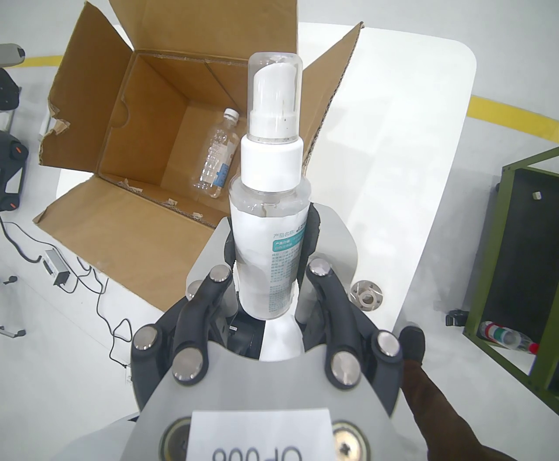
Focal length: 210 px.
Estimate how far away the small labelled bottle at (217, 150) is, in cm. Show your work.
Actual size ≈ 18.2 cm
Endpoints: (203, 193), (232, 109)
Size in the image = sqrt((232 - 203)^2 + (193 - 109)^2) = 89 px
Depth = focal length * actual size / size in the image = 210 * 18.2 / 89 = 42.9 cm
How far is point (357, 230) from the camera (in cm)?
39.1
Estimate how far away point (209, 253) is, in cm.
10.0
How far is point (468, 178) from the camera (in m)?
0.83
